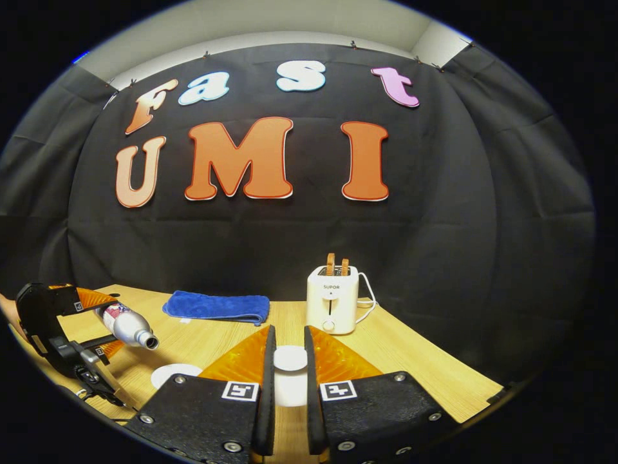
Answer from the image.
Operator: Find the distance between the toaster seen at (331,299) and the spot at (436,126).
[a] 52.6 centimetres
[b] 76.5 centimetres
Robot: b
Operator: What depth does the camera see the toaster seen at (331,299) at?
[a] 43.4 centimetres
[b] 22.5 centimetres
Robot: a
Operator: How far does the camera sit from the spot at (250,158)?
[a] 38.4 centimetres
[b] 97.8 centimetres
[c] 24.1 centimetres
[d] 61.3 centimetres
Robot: d
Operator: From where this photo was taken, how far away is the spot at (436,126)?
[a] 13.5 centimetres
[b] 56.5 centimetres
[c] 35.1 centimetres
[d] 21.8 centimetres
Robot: b
